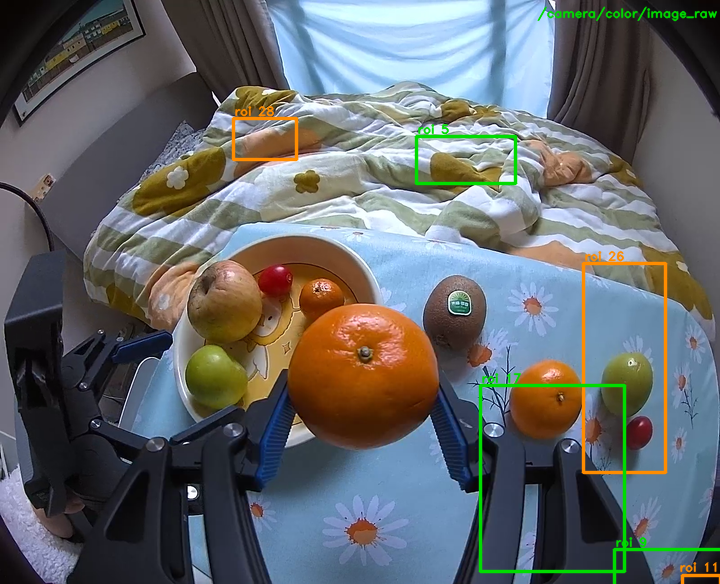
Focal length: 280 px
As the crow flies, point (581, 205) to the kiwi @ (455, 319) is 65.9cm.
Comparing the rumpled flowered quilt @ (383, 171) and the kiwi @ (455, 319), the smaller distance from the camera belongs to the kiwi.
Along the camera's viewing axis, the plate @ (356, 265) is 23.5cm out.
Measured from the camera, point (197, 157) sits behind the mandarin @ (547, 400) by 49.6cm.
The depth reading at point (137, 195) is 59.8cm.
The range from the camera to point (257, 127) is 73.3cm.
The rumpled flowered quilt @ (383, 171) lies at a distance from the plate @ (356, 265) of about 47.0cm.
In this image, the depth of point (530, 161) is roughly 52.2cm.
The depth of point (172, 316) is 55.2cm.
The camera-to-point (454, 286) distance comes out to 20.9cm.
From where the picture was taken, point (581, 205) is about 51.5cm away.
